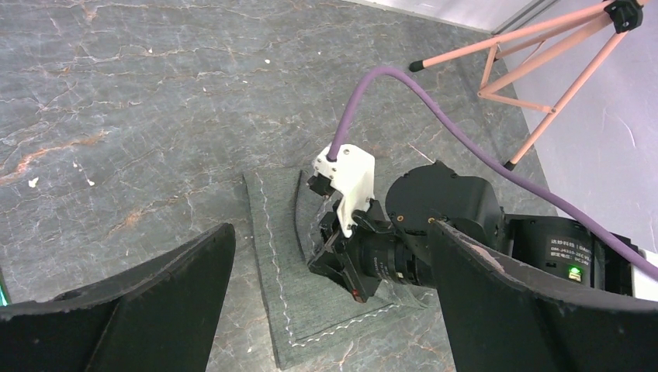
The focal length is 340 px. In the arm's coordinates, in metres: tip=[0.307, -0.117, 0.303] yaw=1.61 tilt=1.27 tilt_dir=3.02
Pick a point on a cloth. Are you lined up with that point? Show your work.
Cloth: pixel (318, 319)
Where the gripper would land if lowered vertically: (220, 279)
Error right in the image: about 0.127 m
Error up in the image: about -0.047 m
Image right, in the arm's axes = (cos(yaw), sin(yaw)) = (cos(1.61), sin(1.61)) = (-0.039, 0.999)
Image up, in the arm's axes = (-sin(yaw), cos(yaw)) = (-0.999, -0.039)
Move = error right * image right + error up * image up = 0.127 * (-0.039, 0.999) + (-0.047) * (-0.999, -0.039) = (0.042, 0.129) m
Target = tip + move = (0.307, -0.117) + (0.042, 0.129) = (0.349, 0.012) m
Distance to move = sqrt(0.042^2 + 0.129^2) = 0.136 m
Lined up (within 0.02 m)? 0.136 >= 0.02, so no
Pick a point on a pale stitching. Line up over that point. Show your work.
Pale stitching: pixel (382, 310)
Where the gripper would land if lowered vertically: (220, 279)
Error right in the image: about 0.227 m
Error up in the image: about -0.037 m
Image right, in the arm's axes = (cos(yaw), sin(yaw)) = (cos(1.61), sin(1.61)) = (-0.039, 0.999)
Image up, in the arm's axes = (-sin(yaw), cos(yaw)) = (-0.999, -0.039)
Move = error right * image right + error up * image up = 0.227 * (-0.039, 0.999) + (-0.037) * (-0.999, -0.039) = (0.028, 0.228) m
Target = tip + move = (0.307, -0.117) + (0.028, 0.228) = (0.335, 0.111) m
Distance to move = sqrt(0.028^2 + 0.228^2) = 0.230 m
Lined up before the move (within 0.02 m)? 0.230 >= 0.02, so no
